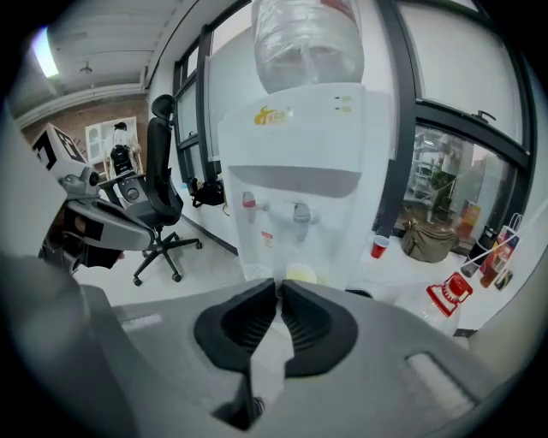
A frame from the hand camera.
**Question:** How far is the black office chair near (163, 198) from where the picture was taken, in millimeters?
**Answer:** Roughly 734 mm.

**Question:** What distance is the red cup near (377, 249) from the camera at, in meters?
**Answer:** Roughly 0.453 m.

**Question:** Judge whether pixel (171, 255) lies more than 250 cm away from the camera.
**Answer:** No.

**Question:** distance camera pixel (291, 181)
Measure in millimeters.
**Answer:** Roughly 217 mm.

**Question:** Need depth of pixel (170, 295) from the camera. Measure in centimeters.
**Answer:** Roughly 68.4 cm.

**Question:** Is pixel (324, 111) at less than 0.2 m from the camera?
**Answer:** Yes.

